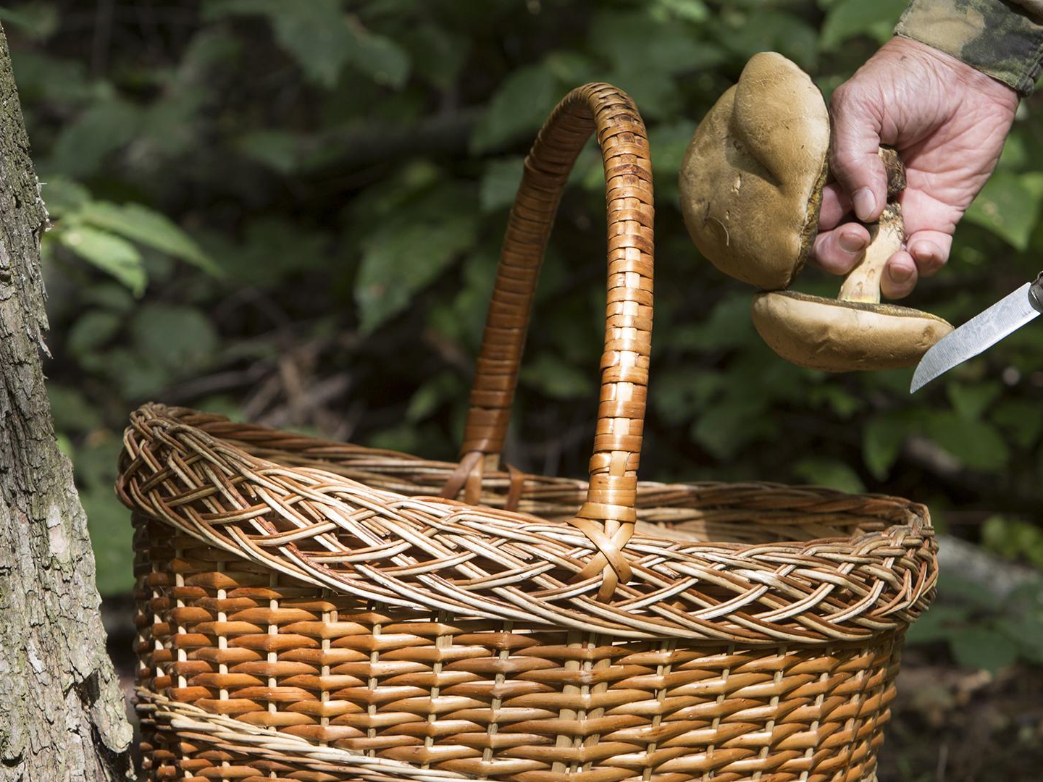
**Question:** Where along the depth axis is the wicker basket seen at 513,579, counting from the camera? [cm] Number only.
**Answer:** 74.2

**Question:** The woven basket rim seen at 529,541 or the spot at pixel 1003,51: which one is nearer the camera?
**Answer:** woven basket rim seen at 529,541

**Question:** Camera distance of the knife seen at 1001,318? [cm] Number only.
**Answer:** 79.4

